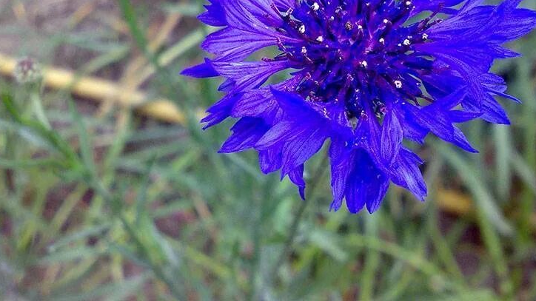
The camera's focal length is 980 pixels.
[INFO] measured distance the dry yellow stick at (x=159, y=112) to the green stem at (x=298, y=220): 97 millimeters
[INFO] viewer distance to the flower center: 124 millimeters
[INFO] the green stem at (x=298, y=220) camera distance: 132 millimeters
